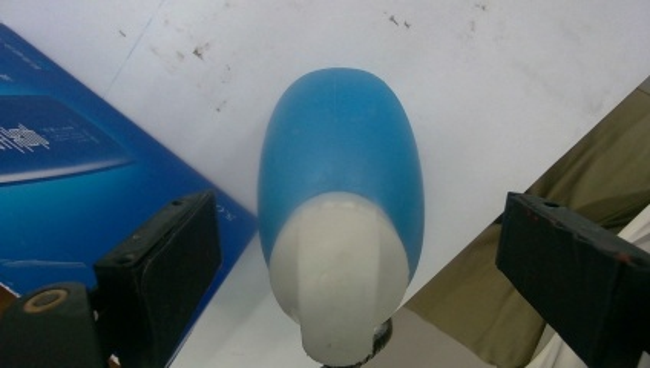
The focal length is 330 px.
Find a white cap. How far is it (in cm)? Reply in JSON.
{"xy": [339, 264], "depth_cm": 6.6}
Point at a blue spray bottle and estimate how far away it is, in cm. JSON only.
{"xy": [342, 197], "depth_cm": 7.8}
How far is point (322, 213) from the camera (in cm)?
7.3
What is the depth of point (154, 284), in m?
0.067
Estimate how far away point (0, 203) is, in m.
0.130
